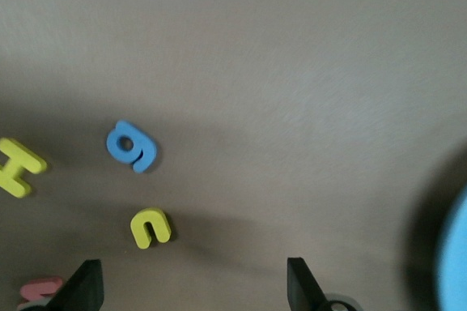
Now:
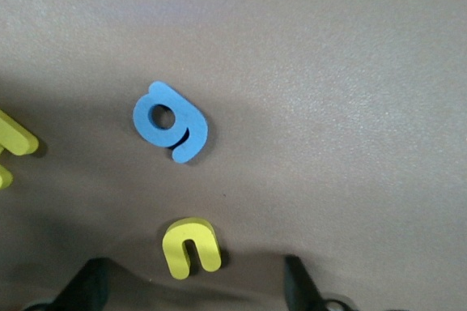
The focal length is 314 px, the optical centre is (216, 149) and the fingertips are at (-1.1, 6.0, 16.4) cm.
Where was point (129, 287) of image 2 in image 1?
[110, 257]
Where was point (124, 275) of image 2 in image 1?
[106, 249]
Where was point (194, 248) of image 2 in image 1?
[151, 227]
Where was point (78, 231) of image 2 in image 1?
[75, 221]
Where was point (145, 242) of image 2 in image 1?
[119, 225]
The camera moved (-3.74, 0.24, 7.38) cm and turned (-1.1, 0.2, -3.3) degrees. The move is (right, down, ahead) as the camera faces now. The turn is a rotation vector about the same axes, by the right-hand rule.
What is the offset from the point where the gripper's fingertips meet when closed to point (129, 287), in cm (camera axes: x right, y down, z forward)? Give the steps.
Same point in image 1: (110, 257)
Lens distortion: small
With the camera's turn undone = (110, 257) rotated by (1.1, -0.2, 3.3) degrees = (104, 244)
Parallax in y = 244 - 287 = -43 px
Pixels from centre = 244 - 149 = 95 px
Depth = (focal length * move down - pixels from centre * move ahead) / parallax = (314 * 0.24 - 95 * 7.38) / (-43) = (75.36 - 701.1) / (-43) = -625.74 / (-43) = 14.6 cm
Right of the camera = (x - centre x) * depth / focal length = (129 - 216) * 14.6 / 314 = -4.0 cm
Down from the camera = (y - centre y) * depth / focal length = (287 - 149) * 14.6 / 314 = 6.4 cm
From the fingertips = (right, down, depth) - fingertips = (-4.0, 6.4, 14.6) - (-1.1, 6.0, 16.4) = (-2.9, 0.4, -1.8) cm
If I closed now, would that point be between the fingertips? maybe
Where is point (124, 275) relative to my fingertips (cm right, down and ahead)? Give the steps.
Same point in image 1: (106, 249)
Lens distortion: small
With the camera's turn undone = (106, 249) rotated by (1.1, -0.2, 3.3) degrees = (100, 236)
Parallax in y = 236 - 275 = -39 px
Pixels from centre = 236 - 149 = 87 px
Depth = (focal length * move down - pixels from centre * move ahead) / parallax = (314 * 0.24 - 87 * 7.38) / (-39) = (75.36 - 642.06) / (-39) = -566.7 / (-39) = 14.5 cm
Right of the camera = (x - centre x) * depth / focal length = (124 - 216) * 14.5 / 314 = -4.2 cm
Down from the camera = (y - centre y) * depth / focal length = (275 - 149) * 14.5 / 314 = 5.8 cm
From the fingertips = (right, down, depth) - fingertips = (-4.2, 5.8, 14.5) - (-1.1, 6.0, 16.4) = (-3.1, -0.2, -1.9) cm
If I closed now, would that point be between the fingertips? maybe
